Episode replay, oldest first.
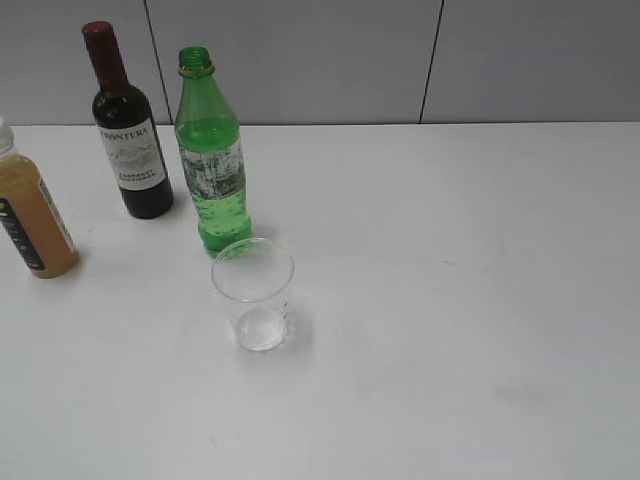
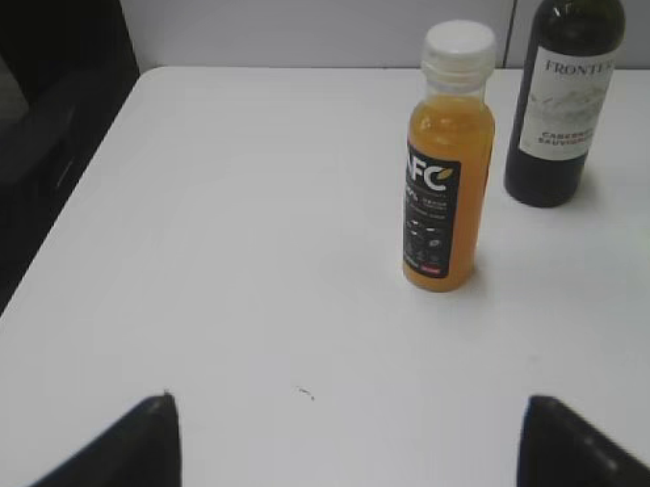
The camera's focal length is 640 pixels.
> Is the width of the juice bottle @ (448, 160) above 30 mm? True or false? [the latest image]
true
